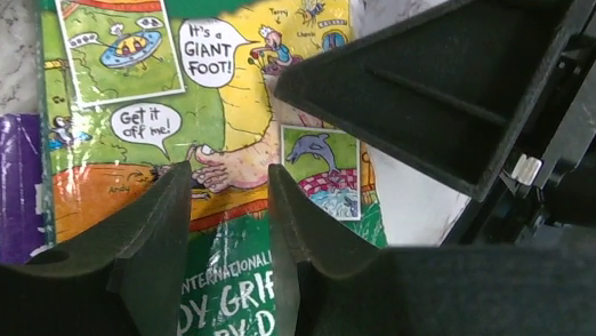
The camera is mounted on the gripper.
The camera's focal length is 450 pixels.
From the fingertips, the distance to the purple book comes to 2.8in.
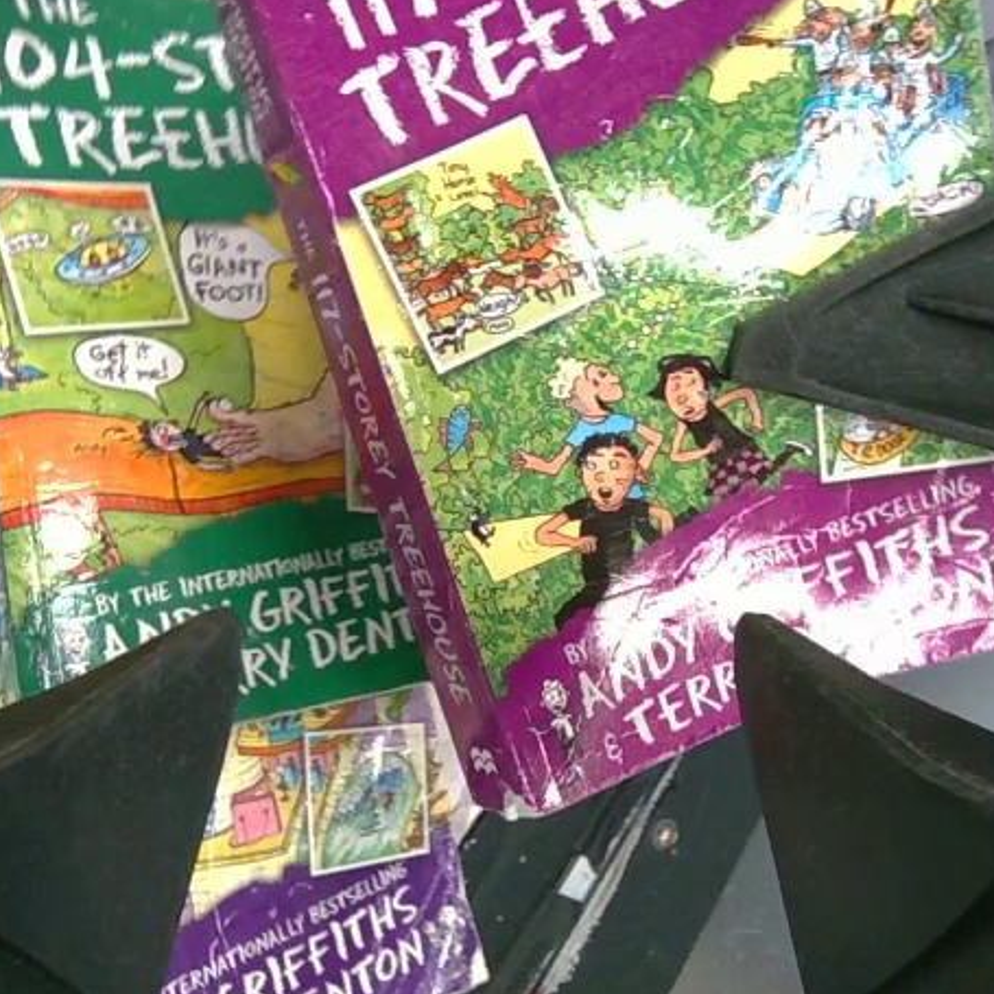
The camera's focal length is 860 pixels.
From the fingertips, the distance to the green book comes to 4.3in.
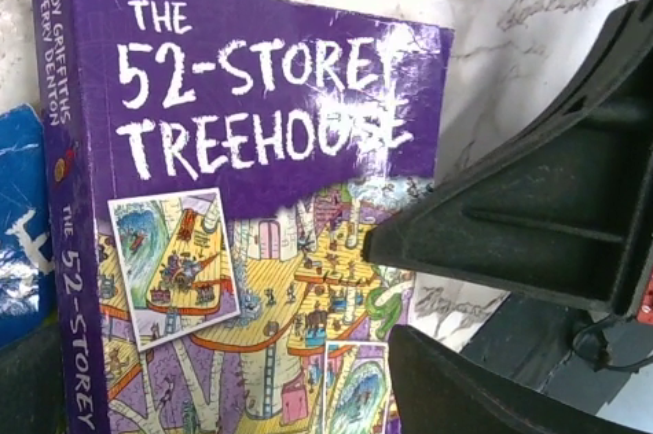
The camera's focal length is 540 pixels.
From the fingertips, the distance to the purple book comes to 2.3in.
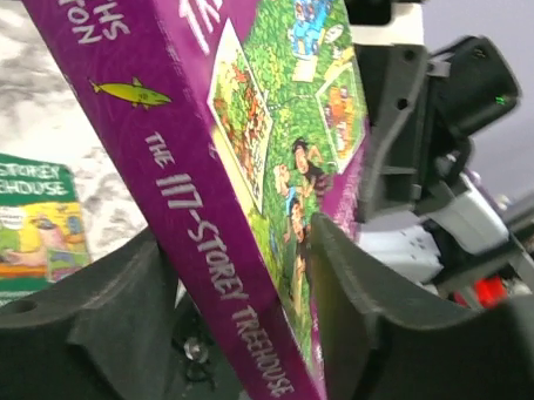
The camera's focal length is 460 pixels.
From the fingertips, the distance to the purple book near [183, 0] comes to 3.0in.
